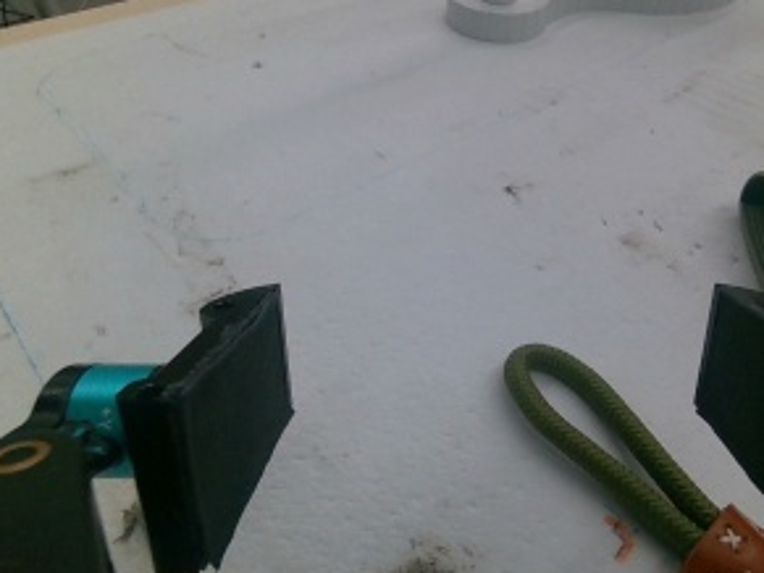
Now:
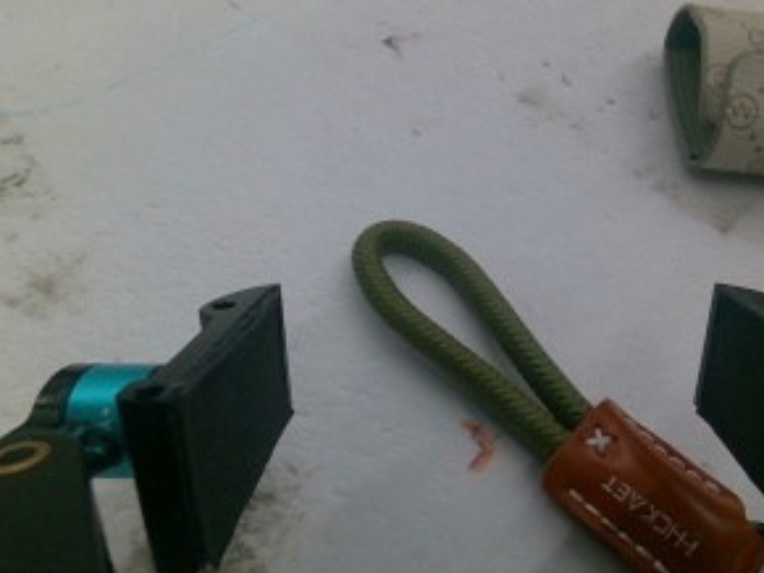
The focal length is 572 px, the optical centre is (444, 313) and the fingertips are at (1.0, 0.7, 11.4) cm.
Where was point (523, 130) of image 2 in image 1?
[628, 268]
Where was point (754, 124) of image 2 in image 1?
out of view
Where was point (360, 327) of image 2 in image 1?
[512, 431]
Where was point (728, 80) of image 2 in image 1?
out of view
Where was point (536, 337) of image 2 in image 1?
[665, 448]
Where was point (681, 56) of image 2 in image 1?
[755, 210]
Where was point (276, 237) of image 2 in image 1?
[435, 352]
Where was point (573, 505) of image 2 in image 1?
out of view
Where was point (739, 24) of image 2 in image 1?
out of view
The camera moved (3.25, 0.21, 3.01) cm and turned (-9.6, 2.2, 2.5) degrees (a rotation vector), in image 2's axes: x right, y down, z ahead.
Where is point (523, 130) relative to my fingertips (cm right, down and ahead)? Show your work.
In image 1: (628, 268)
Lens distortion: small
With the camera's turn undone = (628, 268) rotated by (9.6, -2.2, -2.5) degrees = (605, 163)
Disparity in x = 605 - 523 = 82 px
Pixels from centre = 605 - 444 = 161 px
Depth = (focal length * move right - pixels from centre * move ahead) / disparity = (572 * 3.25 - 161 * 3.01) / 82 = (1859 - 484.61) / 82 = 1374.39 / 82 = 16.8 cm
Right of the camera = (x - centre x) * depth / focal length = (523 - 444) * 16.8 / 572 = 2.3 cm
Down from the camera = (y - centre y) * depth / focal length = (130 - 313) * 16.8 / 572 = -5.4 cm
From the fingertips = (right, down, depth) - fingertips = (2.3, -5.4, 16.8) - (1.0, 0.7, 11.4) = (1.3, -6.1, 5.4) cm
Between the fingers? no
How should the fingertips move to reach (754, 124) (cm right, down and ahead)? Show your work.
In image 1: out of view, so can't triangulate
Depth by eye ~ 14.3 cm
Right of the camera = (x - centre x) * depth / focal length = (754 - 444) * 14.3 / 572 = 7.8 cm
Down from the camera = (y - centre y) * depth / focal length = (124 - 313) * 14.3 / 572 = -4.7 cm
From the fingertips = (right, down, depth) - fingertips = (7.8, -4.7, 14.3) - (1.0, 0.7, 11.4) = (6.8, -5.4, 2.9) cm
Between the fingers? no
